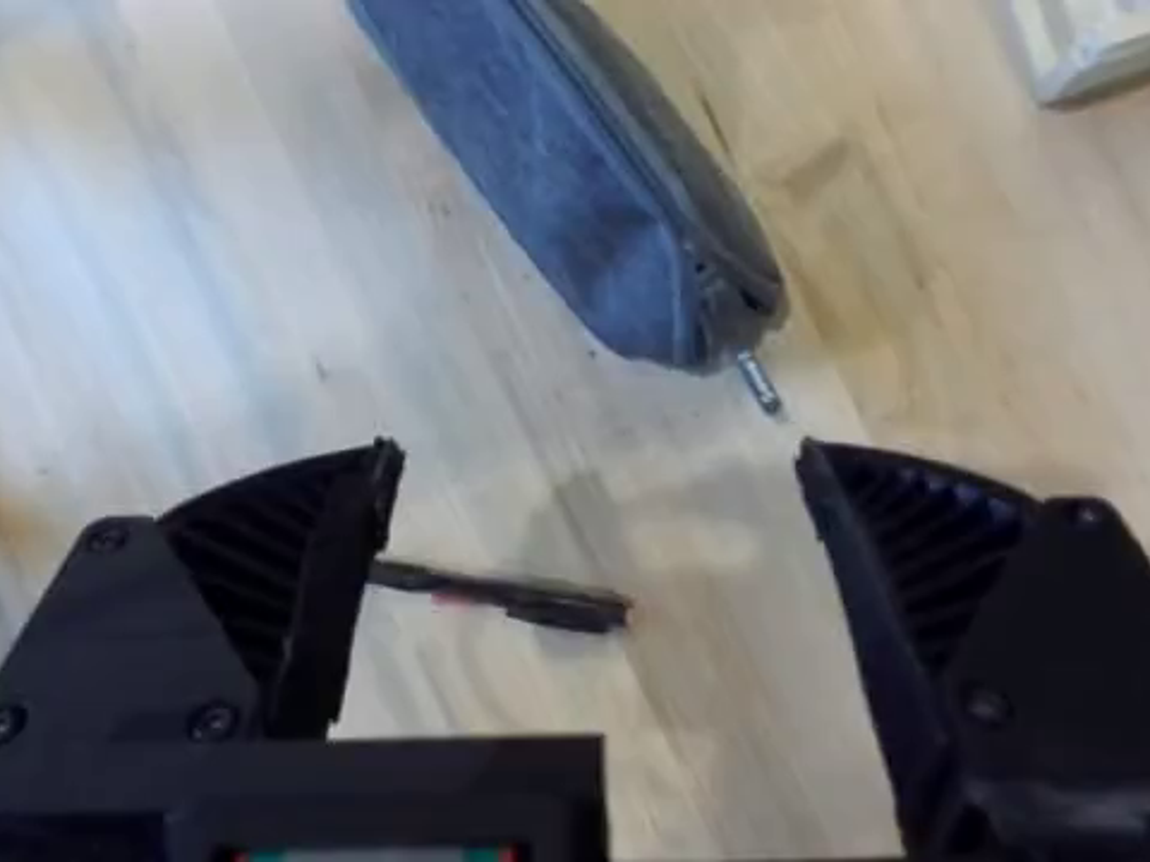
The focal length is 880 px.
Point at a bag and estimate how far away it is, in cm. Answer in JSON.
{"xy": [619, 204], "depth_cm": 31.4}
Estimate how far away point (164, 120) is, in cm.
42.5
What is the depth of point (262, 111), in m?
0.418
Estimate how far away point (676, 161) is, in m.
0.309
